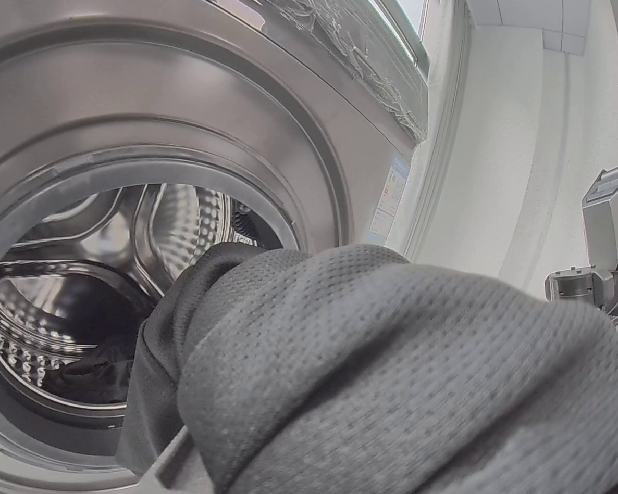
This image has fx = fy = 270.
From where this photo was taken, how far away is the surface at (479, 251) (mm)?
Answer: approximately 2151 millimeters
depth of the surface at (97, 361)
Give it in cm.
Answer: approximately 29.3 centimeters
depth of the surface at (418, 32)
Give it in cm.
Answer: approximately 176.3 centimeters
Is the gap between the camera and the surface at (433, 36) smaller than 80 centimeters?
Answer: no
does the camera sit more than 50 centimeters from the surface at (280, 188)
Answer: no
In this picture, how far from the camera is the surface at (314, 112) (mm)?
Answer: approximately 206 millimeters
